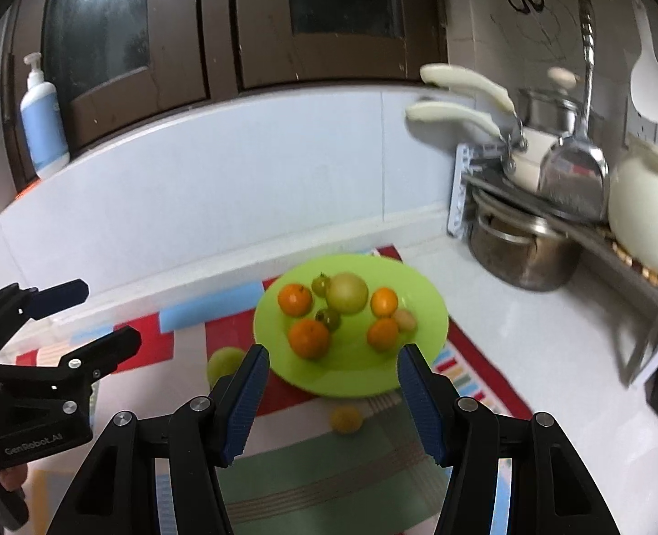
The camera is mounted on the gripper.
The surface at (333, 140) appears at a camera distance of 33 centimetres.
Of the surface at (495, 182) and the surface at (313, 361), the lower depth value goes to the surface at (313, 361).
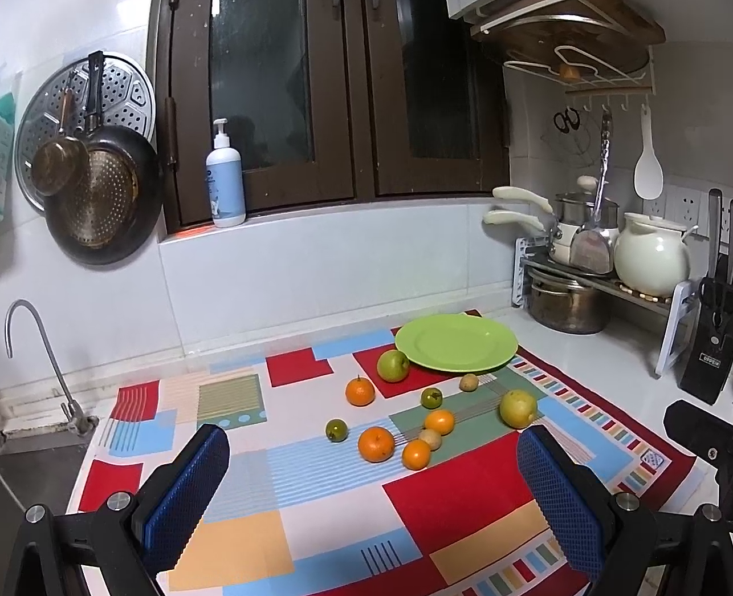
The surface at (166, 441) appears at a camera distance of 40 centimetres.
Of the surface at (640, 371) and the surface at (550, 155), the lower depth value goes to the surface at (640, 371).
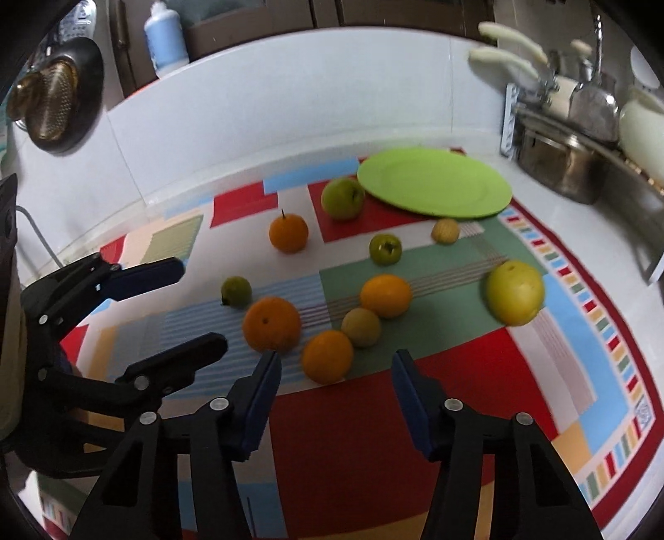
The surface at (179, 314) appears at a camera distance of 22 centimetres.
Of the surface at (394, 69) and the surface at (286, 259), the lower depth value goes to the surface at (286, 259).
